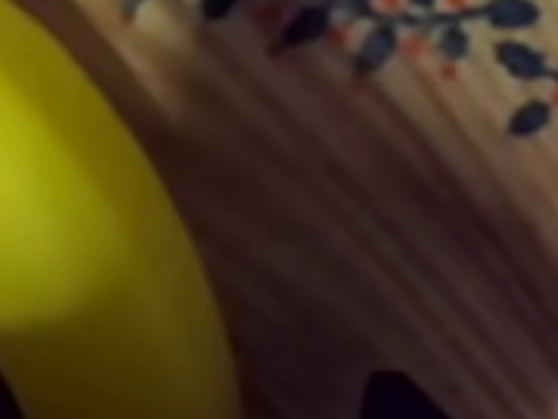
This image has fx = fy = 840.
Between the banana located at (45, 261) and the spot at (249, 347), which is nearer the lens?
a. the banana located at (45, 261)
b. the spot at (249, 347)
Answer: a
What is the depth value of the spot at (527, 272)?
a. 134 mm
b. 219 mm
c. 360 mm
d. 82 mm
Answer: a
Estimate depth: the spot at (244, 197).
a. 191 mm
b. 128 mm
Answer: b
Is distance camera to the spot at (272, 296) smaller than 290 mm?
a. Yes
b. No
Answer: a
